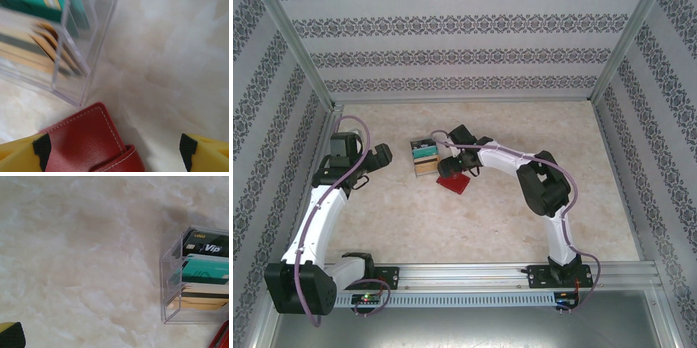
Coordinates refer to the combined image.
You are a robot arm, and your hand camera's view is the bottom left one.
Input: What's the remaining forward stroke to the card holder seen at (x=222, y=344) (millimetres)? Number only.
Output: 148
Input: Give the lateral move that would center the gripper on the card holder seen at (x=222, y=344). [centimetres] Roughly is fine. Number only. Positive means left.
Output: -14
